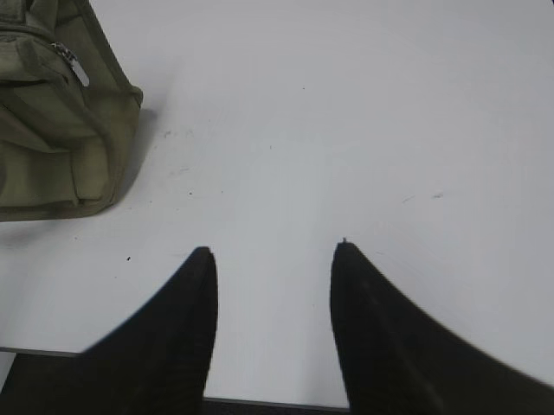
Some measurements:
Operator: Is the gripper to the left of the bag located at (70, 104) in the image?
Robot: No
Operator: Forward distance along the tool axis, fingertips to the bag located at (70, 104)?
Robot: 242 millimeters
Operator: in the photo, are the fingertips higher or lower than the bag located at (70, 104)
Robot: Lower
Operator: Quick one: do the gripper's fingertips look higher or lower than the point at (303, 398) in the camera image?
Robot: Higher
